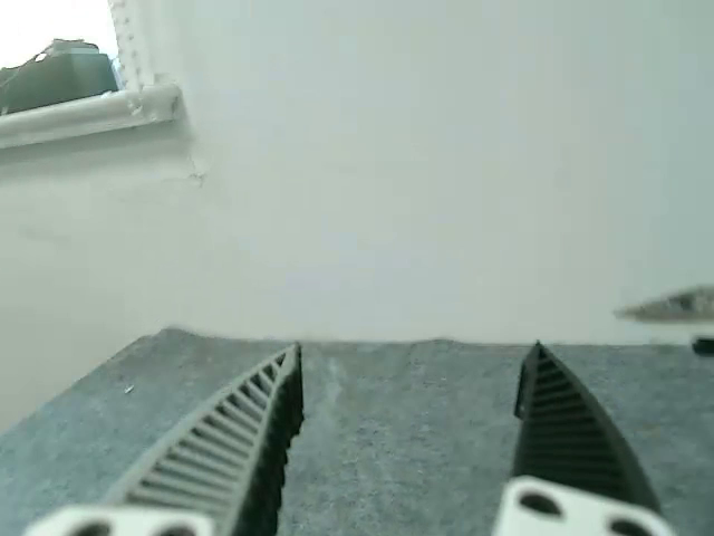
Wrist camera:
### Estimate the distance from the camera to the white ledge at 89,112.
The white ledge at 89,112 sits about 0.491 metres away.

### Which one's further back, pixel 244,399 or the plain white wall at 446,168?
The plain white wall at 446,168, by depth.

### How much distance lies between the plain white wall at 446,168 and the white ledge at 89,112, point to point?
It comes to 0.348 metres.

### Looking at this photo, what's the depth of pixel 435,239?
Approximately 0.472 metres.

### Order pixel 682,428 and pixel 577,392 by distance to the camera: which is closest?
Looks like pixel 577,392.

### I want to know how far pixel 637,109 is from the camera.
It's about 0.390 metres away.

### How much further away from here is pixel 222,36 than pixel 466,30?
Pixel 222,36 sits 0.061 metres further back.

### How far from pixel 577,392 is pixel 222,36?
The distance is about 0.467 metres.

